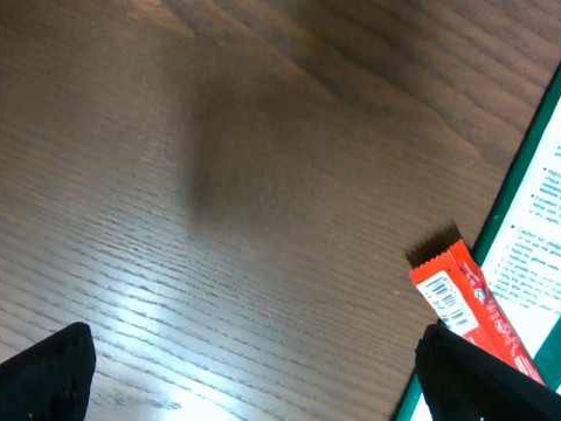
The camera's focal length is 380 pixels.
- the red stick packet located at (466, 306) depth value: 195mm
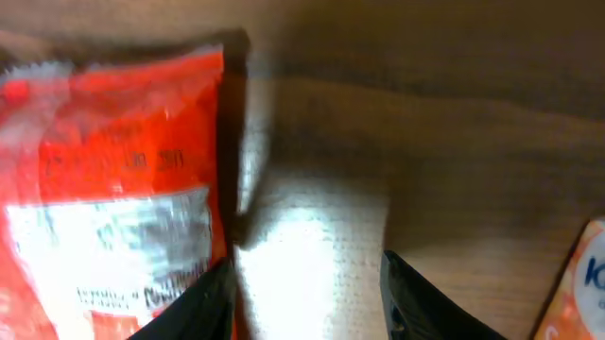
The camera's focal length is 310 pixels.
- the bag located at (113, 189) depth value: 66mm
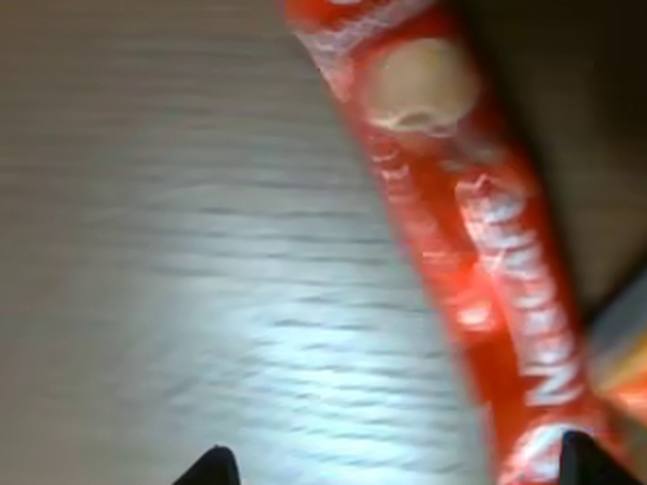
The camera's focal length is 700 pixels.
- the red Nescafe stick located at (443, 139) depth value: 128mm
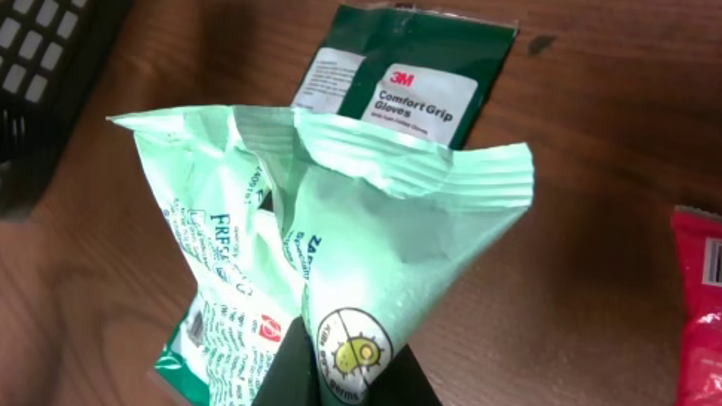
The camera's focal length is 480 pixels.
- point (715, 146) depth value: 224mm
